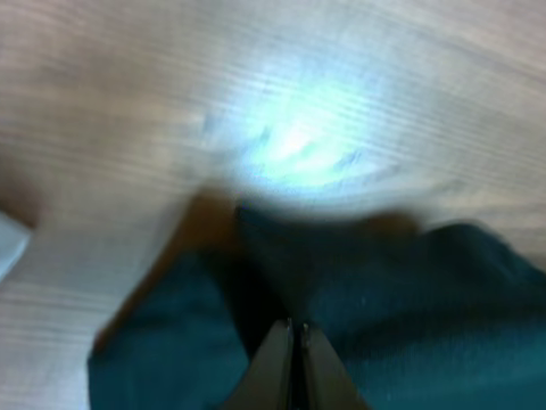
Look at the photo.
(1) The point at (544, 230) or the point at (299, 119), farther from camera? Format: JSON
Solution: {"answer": "point at (544, 230)"}
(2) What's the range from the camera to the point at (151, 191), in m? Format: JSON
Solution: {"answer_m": 0.226}
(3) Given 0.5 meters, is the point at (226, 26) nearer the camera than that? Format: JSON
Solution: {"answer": true}
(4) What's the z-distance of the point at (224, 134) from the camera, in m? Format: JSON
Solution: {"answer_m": 0.228}
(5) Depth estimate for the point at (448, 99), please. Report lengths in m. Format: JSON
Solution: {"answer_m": 0.251}
